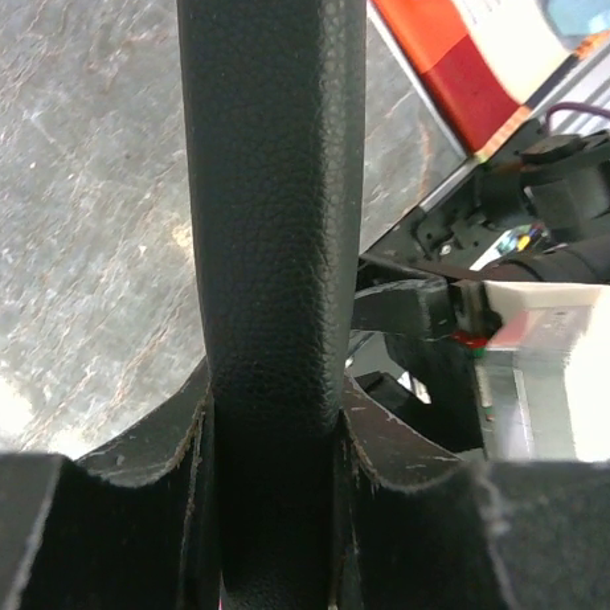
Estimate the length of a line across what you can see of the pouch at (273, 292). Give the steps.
Physical span ≈ 2.8 cm
Edges: (199, 292), (353, 292)
Apparent span = 353 - 199 = 154 px
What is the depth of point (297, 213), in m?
0.083
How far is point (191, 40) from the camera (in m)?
0.079
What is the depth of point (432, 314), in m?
0.187
